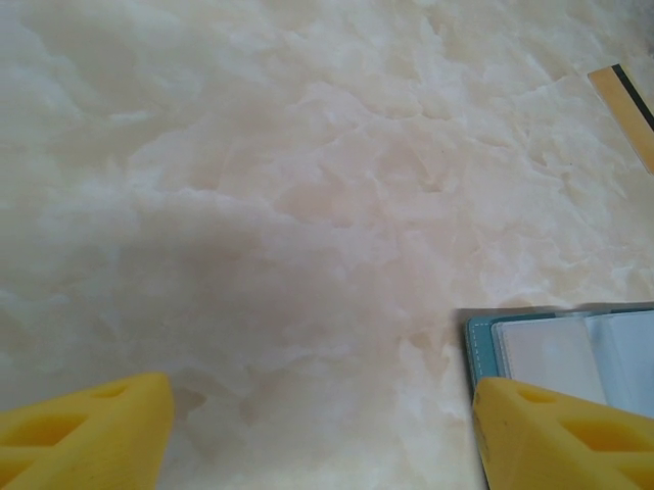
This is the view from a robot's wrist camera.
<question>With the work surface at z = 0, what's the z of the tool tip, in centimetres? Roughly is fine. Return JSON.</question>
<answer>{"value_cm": 6}</answer>
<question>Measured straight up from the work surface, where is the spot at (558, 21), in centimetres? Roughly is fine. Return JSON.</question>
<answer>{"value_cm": 0}</answer>
